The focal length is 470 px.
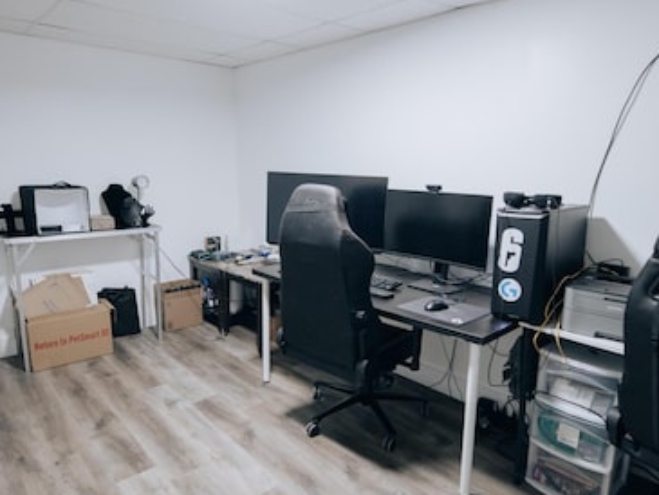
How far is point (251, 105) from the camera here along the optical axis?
424 centimetres

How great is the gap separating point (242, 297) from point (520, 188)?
99.0 inches

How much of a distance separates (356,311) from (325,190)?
1.85 ft

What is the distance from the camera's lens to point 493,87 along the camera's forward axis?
8.45ft

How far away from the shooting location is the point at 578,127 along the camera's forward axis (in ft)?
7.51

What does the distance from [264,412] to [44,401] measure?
4.39 feet

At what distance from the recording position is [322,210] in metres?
2.12

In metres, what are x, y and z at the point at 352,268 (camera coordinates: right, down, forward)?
(0.10, 0.10, 2.08)

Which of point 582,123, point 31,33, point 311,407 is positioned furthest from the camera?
point 31,33

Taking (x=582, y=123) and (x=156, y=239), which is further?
(x=156, y=239)

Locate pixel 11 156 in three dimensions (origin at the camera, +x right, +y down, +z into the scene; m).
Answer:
(-2.24, -0.64, 3.36)

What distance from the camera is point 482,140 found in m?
2.66

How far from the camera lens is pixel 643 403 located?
1.46 metres

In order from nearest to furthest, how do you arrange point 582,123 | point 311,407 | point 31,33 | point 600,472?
point 600,472 < point 582,123 < point 311,407 < point 31,33

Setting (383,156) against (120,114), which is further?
(120,114)

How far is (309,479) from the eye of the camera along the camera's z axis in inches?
83.3

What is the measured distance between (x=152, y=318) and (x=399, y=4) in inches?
122

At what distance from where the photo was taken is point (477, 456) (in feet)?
7.55

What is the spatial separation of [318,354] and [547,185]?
145 cm

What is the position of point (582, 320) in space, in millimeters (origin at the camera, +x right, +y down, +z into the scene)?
(1005, 294, 1868)

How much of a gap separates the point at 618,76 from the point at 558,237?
0.79 meters

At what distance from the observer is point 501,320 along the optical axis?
2.03 metres
